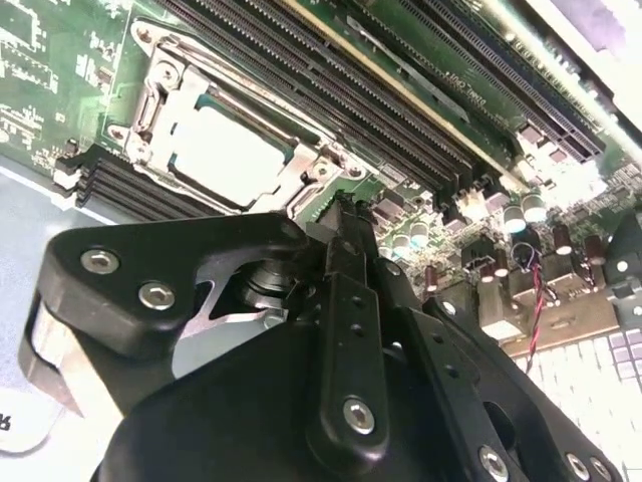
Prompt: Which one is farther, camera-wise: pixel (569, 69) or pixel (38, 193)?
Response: Pixel (38, 193)

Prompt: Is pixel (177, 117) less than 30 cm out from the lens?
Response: Yes

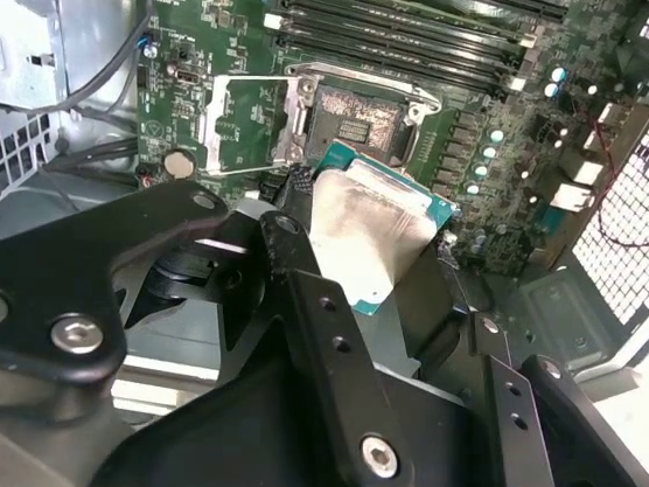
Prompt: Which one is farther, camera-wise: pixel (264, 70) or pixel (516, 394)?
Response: Pixel (264, 70)

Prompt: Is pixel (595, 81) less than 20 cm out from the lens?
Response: No

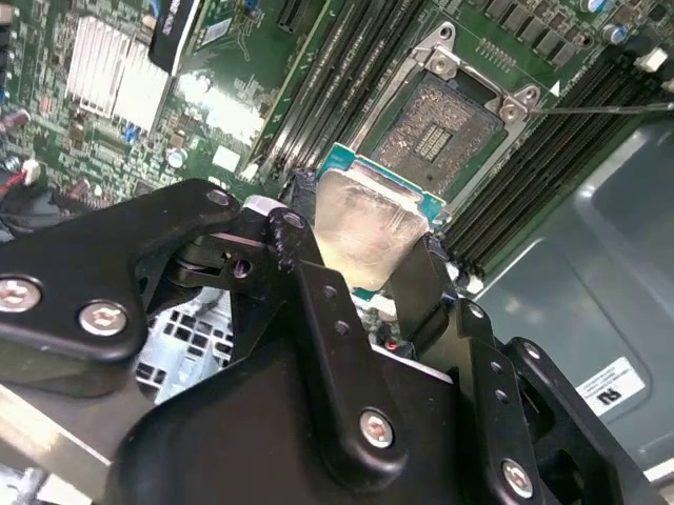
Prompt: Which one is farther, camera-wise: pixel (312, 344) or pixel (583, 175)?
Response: Pixel (583, 175)

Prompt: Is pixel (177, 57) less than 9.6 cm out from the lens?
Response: No

